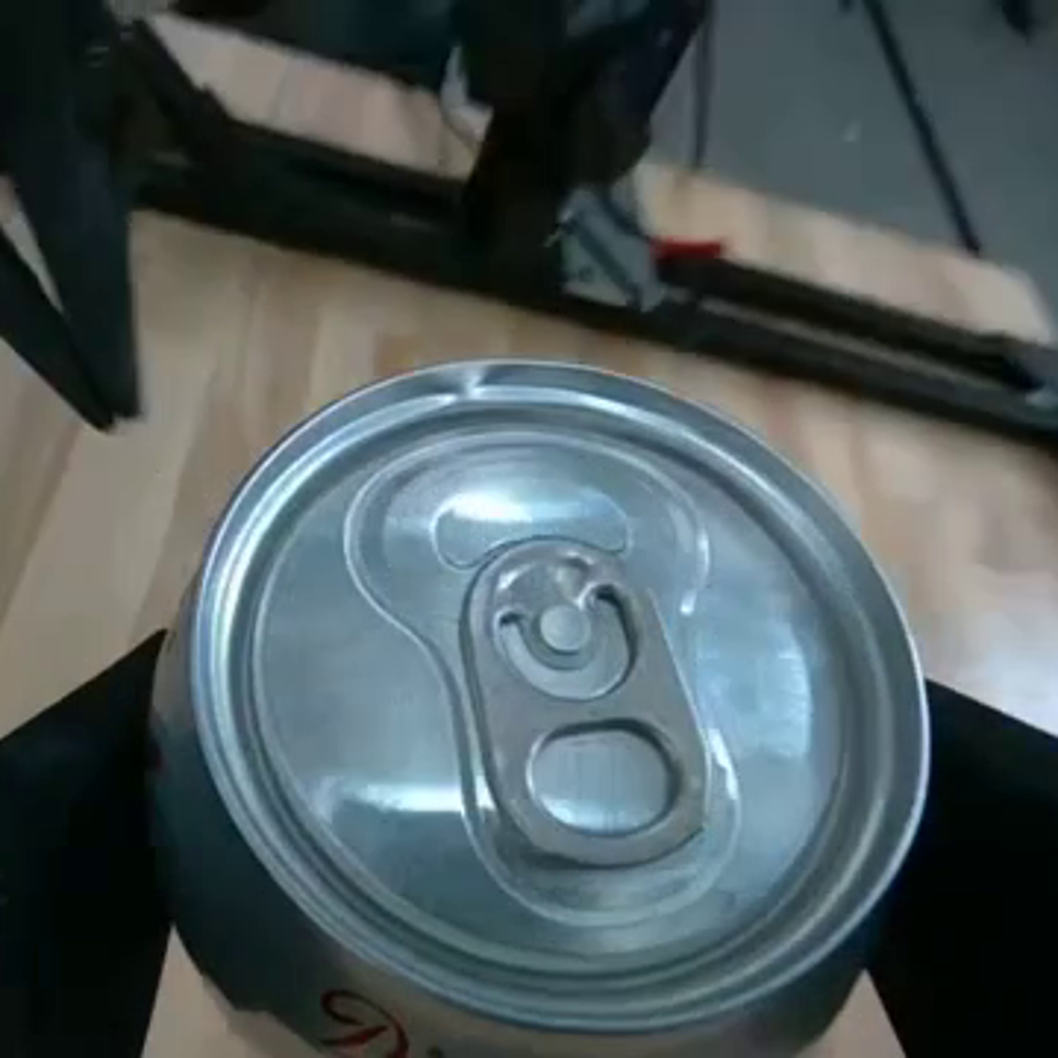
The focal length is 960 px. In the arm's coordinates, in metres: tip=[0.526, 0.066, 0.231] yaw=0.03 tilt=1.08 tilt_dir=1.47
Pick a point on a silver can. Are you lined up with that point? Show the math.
Silver can: pixel (571, 677)
Where the gripper would land if lowered straight down: (524, 682)
Offset right in the picture ≈ -0.006 m, after correcting for the viewing angle (in raw pixels, the point is right of the landing spot)
Offset up in the picture ≈ -0.016 m
Picture right, in the arm's axes = (cos(yaw), sin(yaw)) = (cos(0.03), sin(0.03)) = (1.000, 0.030)
Picture up, in the arm's axes = (-sin(yaw), cos(yaw)) = (-0.030, 1.000)
Move = offset right * picture right + offset up * picture up = -0.006 * (1.000, 0.030) + (-0.016) * (-0.030, 1.000) = (-0.006, -0.016) m
Target = tip + move = (0.526, 0.066) + (-0.006, -0.016) = (0.520, 0.050) m
Length of the move = sqrt((-0.006)^2 + (-0.016)^2) = 0.017 m
Lined up (within 0.02 m)? 0.017 < 0.02, so yes
